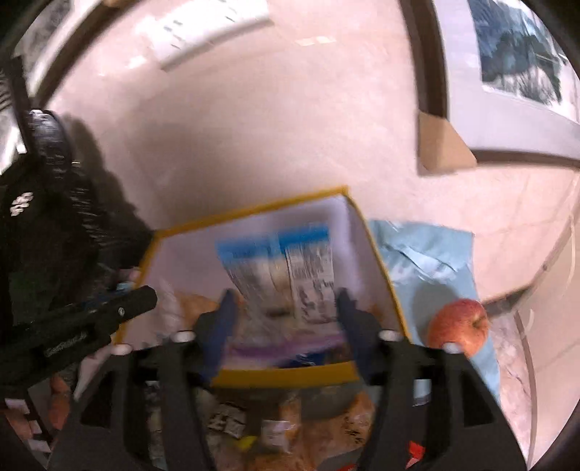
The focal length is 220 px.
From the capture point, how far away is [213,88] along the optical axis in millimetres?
253

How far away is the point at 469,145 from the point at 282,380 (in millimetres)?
384

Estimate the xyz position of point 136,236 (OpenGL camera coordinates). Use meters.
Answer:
(-0.309, 0.002, -0.382)

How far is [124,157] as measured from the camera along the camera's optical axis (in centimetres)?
32.8

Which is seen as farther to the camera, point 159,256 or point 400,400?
point 159,256

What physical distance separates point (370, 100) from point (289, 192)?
197 mm

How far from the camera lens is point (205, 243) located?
0.37 metres

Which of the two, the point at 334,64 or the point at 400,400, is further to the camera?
the point at 334,64

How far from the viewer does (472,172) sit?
288 millimetres

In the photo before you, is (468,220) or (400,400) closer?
(400,400)

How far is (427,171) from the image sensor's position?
30.7 cm

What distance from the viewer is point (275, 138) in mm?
304

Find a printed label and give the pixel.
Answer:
(286, 268)

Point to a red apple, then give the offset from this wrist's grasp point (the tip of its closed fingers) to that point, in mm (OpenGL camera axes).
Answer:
(458, 326), offset (173, -54, -35)

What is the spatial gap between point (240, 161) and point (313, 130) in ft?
0.40

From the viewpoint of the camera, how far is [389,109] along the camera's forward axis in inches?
9.96

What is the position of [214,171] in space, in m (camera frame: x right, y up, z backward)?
(-0.122, 0.110, -0.348)

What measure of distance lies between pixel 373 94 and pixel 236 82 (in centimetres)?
18.8

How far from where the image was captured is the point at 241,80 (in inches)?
9.60
